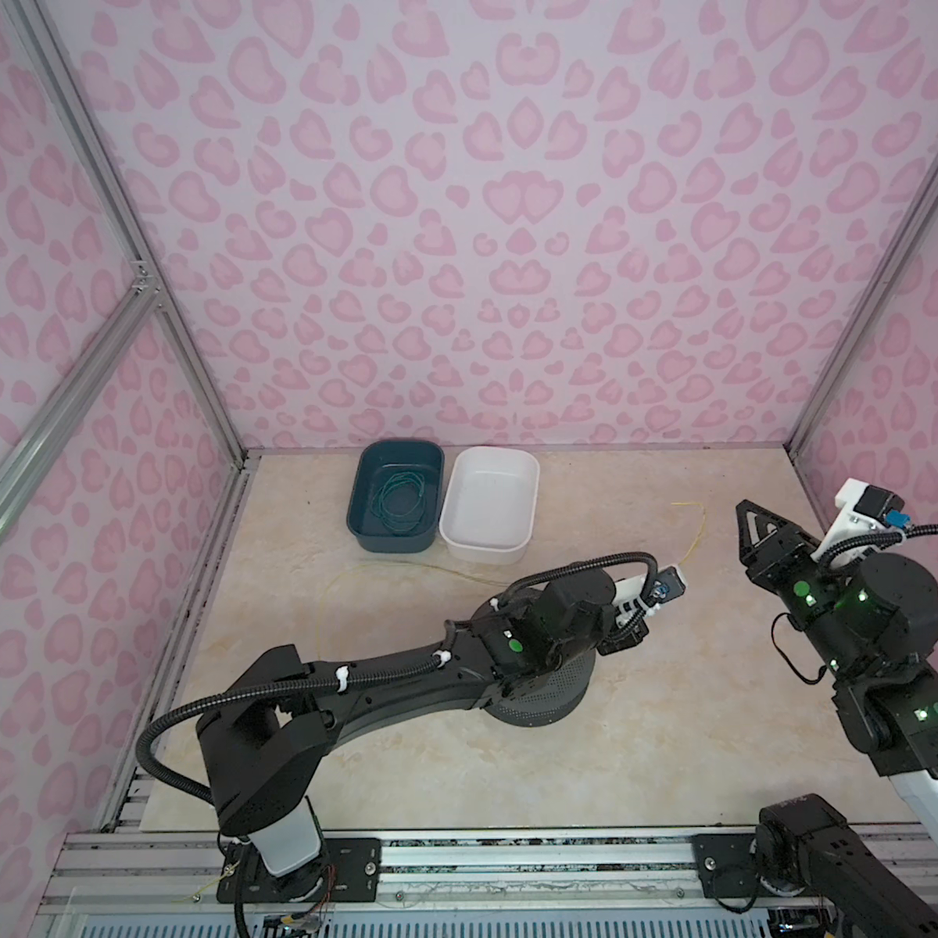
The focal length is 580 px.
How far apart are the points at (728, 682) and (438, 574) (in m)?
0.507
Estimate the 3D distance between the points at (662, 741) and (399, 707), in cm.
51.5
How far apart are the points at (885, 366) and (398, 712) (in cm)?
100.2
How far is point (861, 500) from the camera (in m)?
0.568
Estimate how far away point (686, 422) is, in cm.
122.2
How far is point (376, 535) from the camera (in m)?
1.105
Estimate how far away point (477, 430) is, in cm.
123.5
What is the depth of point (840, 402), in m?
1.128
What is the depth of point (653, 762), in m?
0.838
